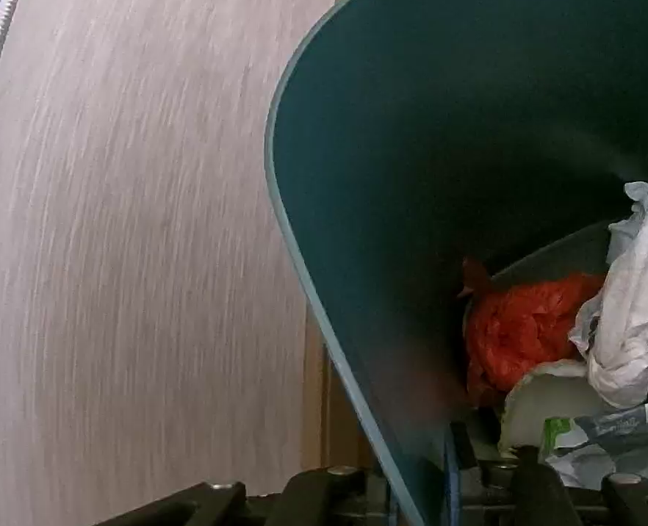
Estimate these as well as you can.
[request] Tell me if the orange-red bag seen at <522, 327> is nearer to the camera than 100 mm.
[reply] No
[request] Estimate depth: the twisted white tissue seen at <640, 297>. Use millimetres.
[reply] 220 mm
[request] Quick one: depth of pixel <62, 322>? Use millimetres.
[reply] 271 mm
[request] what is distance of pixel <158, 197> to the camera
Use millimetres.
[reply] 331 mm
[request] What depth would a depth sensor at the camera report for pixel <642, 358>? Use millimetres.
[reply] 220 mm
